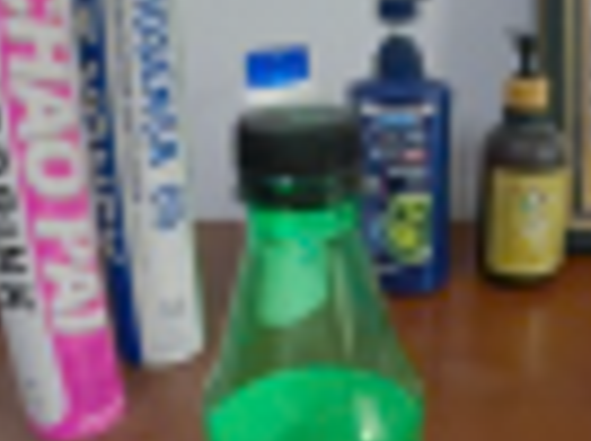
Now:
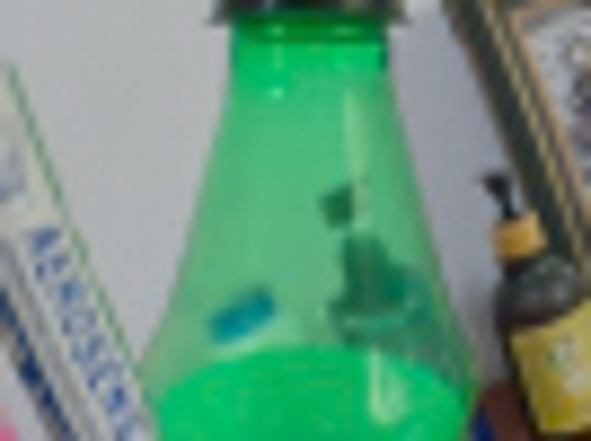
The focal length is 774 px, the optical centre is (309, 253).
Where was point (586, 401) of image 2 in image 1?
[538, 252]
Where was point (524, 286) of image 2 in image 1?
[518, 135]
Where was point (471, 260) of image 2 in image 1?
[481, 105]
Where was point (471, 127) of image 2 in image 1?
out of view
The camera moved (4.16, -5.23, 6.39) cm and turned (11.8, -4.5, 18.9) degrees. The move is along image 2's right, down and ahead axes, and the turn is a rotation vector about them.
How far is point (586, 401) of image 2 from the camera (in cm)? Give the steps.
Same point in image 1: (538, 252)
Lens distortion: too large to triangulate
Estimated depth ≈ 52.7 cm
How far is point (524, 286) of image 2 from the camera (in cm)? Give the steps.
Same point in image 1: (518, 135)
Lens distortion: too large to triangulate
Estimated depth ≈ 52.6 cm
